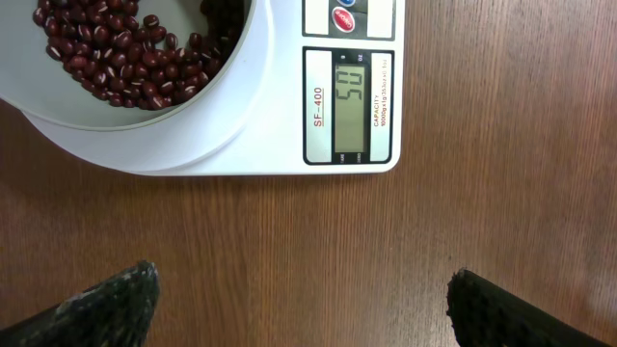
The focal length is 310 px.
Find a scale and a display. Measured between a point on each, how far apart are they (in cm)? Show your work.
Scale: at (296, 112), depth ≈ 18.3 cm
Display: at (350, 72), depth ≈ 18.6 cm
Offset in the image plane ≈ 4.0 cm
Depth offset = 18.6 − 18.3 = 0.3 cm
Straight-line distance = √(offset in the image plane² + depth offset²) = √(4.0² + 0.3²) = 4.0 cm
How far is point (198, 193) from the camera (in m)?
0.210
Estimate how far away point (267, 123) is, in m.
0.182
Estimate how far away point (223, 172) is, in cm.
18.5
